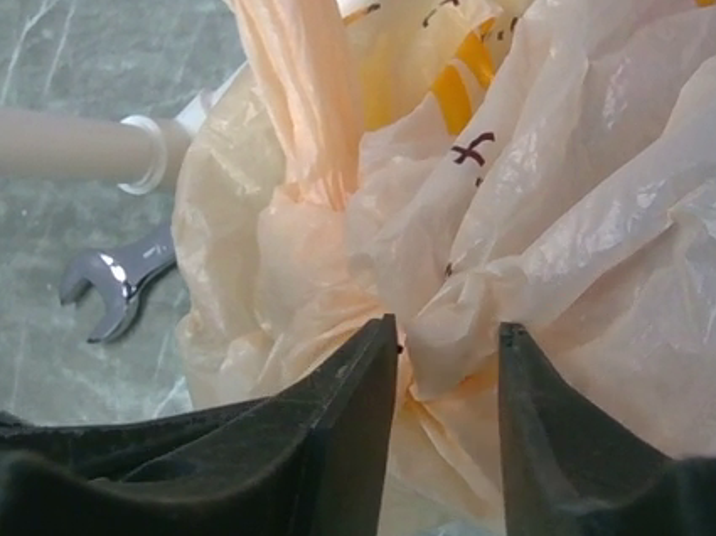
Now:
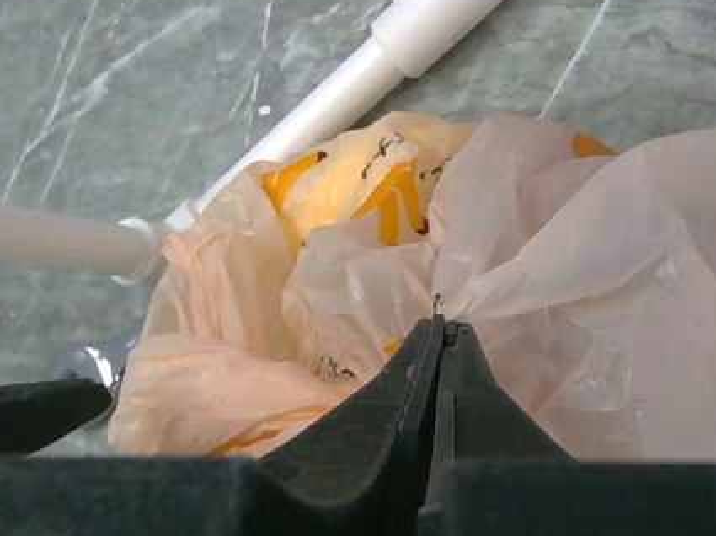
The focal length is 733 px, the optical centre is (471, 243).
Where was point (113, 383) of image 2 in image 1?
[131, 296]
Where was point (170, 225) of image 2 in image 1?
[182, 123]
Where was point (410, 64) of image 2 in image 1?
out of view
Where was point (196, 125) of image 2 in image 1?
[211, 2]
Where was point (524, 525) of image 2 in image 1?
on the gripper
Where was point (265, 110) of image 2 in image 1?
out of view
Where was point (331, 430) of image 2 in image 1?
on the gripper
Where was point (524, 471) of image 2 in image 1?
on the gripper
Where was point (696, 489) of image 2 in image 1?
on the gripper
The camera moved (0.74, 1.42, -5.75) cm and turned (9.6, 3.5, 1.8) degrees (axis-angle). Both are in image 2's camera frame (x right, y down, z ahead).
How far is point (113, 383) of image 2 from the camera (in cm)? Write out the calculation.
Same point in image 1: (131, 296)
Lens distortion: small
With the camera's turn undone = (131, 296) rotated by (-9.6, -3.5, -1.8) degrees = (68, 438)
Parallax in y = 438 − 383 = 55 px
Pixels from centre = 438 − 243 = 195 px
Depth = (focal length × move down − pixels from centre × move ahead) / parallax = (733 × 1.42 − 195 × (-5.75)) / 55 = (1040.86 − (-1121.25)) / 55 = 2162.11 / 55 = 39.3 cm
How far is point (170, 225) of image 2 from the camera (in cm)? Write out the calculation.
Same point in image 1: (182, 123)
Lens distortion: small
With the camera's turn undone = (182, 123) rotated by (-9.6, -3.5, -1.8) degrees = (131, 255)
Parallax in x = 131 − 170 = -39 px
Pixels from centre = 131 − 471 = -340 px
Depth = (focal length × move right − pixels from centre × move ahead) / parallax = (733 × 0.74 − (-340) × (-5.75)) / (-39) = (542.42 − 1955) / (-39) = -1412.58 / (-39) = 36.2 cm
